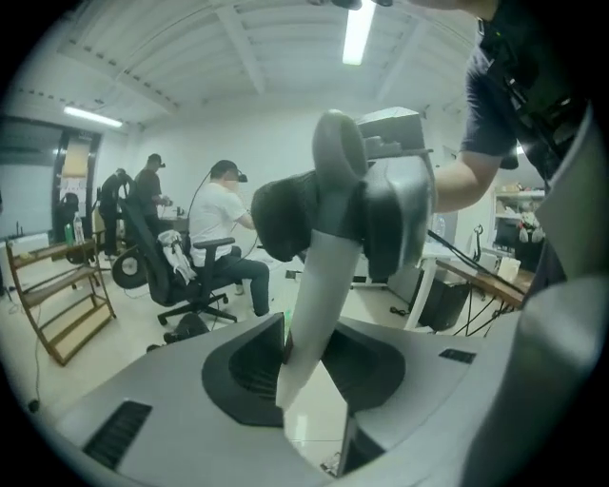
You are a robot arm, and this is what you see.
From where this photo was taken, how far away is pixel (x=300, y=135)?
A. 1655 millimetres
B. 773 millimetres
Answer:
A. 1655 millimetres
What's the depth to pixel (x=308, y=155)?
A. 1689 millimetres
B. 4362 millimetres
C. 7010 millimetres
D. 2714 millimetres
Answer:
A. 1689 millimetres
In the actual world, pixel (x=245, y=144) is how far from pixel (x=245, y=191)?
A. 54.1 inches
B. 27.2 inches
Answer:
B. 27.2 inches
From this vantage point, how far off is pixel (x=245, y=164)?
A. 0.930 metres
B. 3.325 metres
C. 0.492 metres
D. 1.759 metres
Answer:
D. 1.759 metres
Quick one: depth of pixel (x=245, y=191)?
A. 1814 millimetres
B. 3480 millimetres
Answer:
A. 1814 millimetres
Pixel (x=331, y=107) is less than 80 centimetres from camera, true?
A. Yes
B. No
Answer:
B. No
